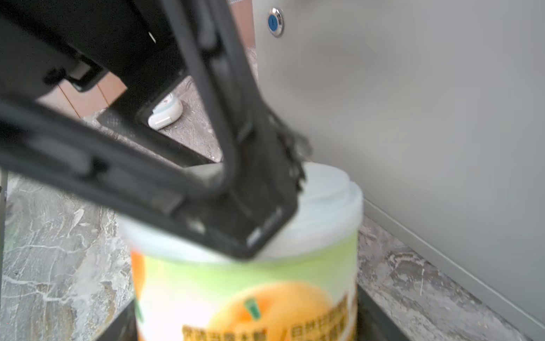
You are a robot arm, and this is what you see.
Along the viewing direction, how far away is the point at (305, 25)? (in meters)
0.229
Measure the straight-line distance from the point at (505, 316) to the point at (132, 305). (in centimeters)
28.9
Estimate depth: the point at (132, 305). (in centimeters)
7.4
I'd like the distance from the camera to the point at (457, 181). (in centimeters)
19.7
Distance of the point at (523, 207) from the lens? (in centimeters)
17.4
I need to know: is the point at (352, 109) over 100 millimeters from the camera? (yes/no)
Yes.
